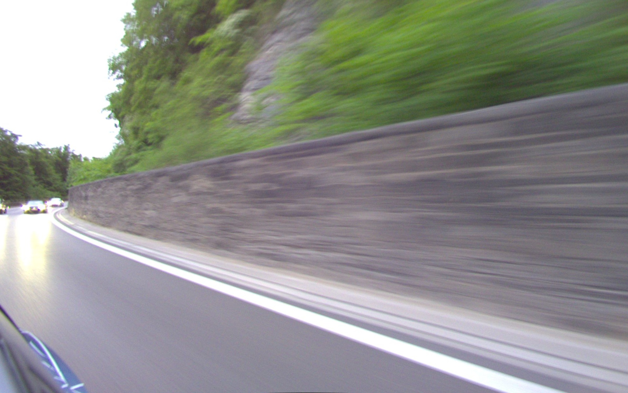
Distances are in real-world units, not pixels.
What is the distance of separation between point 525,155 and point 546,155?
8.2 inches

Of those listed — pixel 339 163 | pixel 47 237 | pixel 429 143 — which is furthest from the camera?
pixel 47 237

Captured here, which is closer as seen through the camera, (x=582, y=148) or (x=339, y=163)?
(x=582, y=148)

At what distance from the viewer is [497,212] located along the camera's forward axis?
400 centimetres

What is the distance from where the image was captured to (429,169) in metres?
4.57

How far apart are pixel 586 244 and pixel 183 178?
9.53 metres

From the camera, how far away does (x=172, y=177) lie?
10627 mm

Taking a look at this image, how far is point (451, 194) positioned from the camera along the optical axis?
4.37m

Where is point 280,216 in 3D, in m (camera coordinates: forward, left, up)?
(6.78, 0.60, -0.44)

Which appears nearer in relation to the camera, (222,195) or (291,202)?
(291,202)

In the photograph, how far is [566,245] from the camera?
3.51 m

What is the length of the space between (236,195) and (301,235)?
7.76 ft

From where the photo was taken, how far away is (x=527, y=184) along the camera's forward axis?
379 cm

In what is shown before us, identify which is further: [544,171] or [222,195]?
[222,195]

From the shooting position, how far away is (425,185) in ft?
15.1

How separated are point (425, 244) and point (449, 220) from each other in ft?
1.55

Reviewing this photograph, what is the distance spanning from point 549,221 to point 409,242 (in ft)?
5.52

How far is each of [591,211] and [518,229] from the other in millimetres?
681

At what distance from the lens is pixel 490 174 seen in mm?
4026

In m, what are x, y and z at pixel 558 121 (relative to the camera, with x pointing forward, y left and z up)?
(3.62, -2.77, 0.79)

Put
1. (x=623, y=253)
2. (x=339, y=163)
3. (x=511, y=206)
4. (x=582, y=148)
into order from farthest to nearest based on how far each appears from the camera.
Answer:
(x=339, y=163), (x=511, y=206), (x=582, y=148), (x=623, y=253)

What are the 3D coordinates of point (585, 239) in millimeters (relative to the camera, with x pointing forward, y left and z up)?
(3423, -2895, -452)

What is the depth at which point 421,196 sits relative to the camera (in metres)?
4.66
